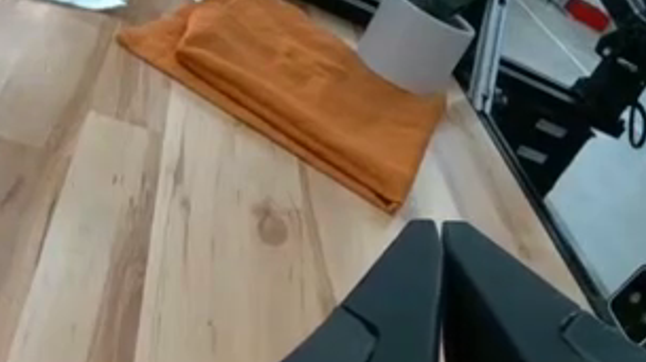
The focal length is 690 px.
range to the point at column 602, row 248 - 296 cm
the point at column 223, row 288 ↔ the point at column 602, row 248 distance - 294 cm
the point at column 316, row 310 depth from viewpoint - 35 cm
dist the point at column 566, row 236 to the point at column 316, row 310 - 30 cm
